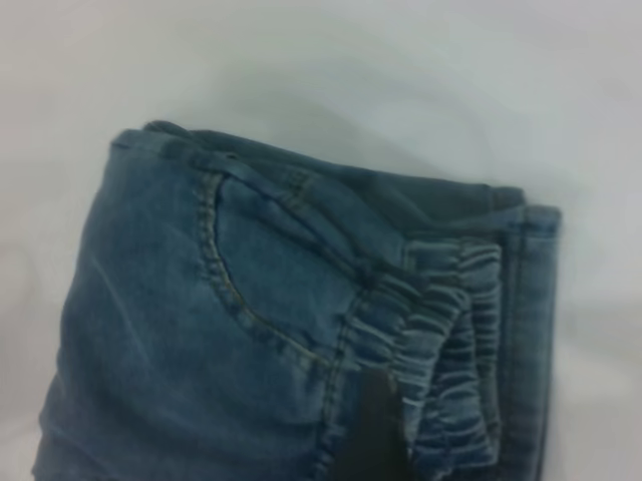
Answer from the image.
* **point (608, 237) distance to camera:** 30.5 cm
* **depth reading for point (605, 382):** 29.8 cm
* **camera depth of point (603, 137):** 31.1 cm
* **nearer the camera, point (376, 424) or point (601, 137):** Point (376, 424)
